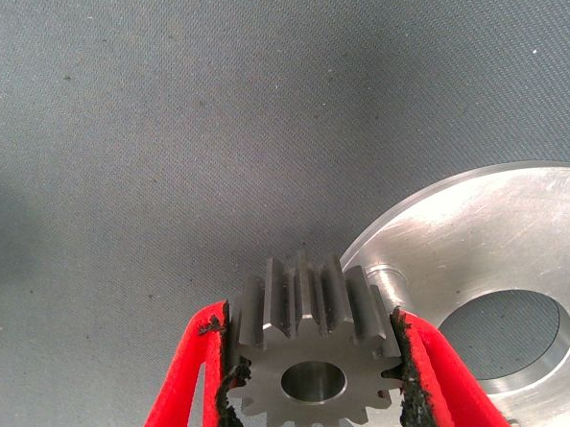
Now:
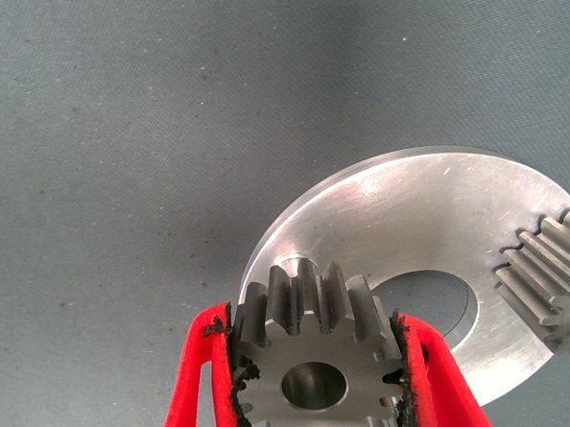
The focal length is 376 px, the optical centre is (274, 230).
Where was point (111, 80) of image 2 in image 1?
[241, 76]
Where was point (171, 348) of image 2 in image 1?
hidden
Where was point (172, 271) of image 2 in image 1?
[264, 270]
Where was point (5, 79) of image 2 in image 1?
[142, 71]
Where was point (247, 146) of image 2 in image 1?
[360, 149]
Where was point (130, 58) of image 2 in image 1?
[263, 56]
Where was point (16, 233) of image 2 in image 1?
[121, 220]
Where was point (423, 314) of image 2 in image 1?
[515, 337]
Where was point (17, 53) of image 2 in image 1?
[159, 47]
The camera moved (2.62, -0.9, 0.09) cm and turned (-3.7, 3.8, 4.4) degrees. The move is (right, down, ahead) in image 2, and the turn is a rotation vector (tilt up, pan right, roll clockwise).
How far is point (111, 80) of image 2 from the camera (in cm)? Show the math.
Match in image 1: (241, 76)
Lens distortion: small
Without the rotation = (241, 76) rotated by (3.7, -3.8, -4.4) degrees = (201, 49)
Parallax in x = 201 − 111 = 90 px
Pixels from centre = 201 − 274 = -73 px
Depth = (focal length × move right − pixels from centre × move ahead) / parallax = (376 × 2.62 − (-73) × 0.09) / 90 = (985.12 − (-6.57)) / 90 = 991.69 / 90 = 11.0 cm
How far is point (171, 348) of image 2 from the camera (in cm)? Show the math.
Match in image 1: hidden, so can't triangulate
Depth by eye ≈ 16.2 cm
